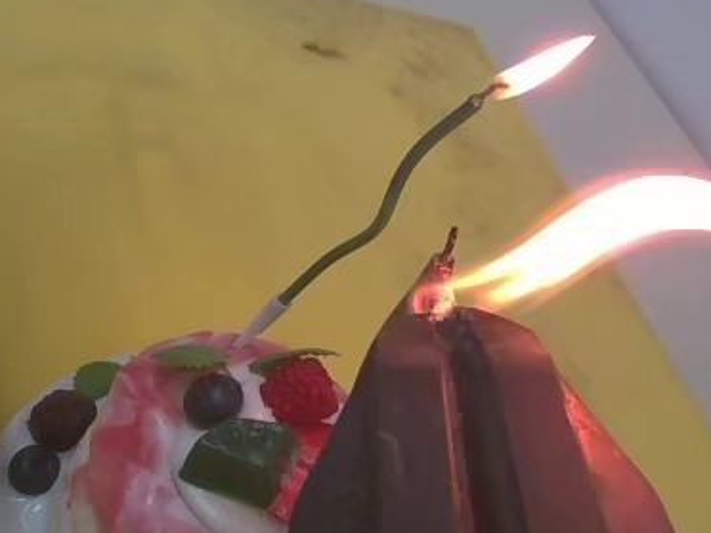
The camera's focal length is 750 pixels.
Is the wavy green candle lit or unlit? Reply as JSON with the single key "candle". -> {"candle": "lit"}
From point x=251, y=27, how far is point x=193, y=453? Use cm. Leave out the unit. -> 34.3
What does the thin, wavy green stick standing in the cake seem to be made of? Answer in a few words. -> Wax
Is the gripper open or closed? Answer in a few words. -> Closed, or nearly so
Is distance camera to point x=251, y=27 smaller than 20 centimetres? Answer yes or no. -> No.
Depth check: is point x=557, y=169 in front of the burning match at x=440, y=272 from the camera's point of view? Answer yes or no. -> No.
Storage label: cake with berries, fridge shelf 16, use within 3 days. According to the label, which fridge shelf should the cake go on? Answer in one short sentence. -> The cake should go on fridge shelf 16.
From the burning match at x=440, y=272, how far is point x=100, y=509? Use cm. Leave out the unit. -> 12.0
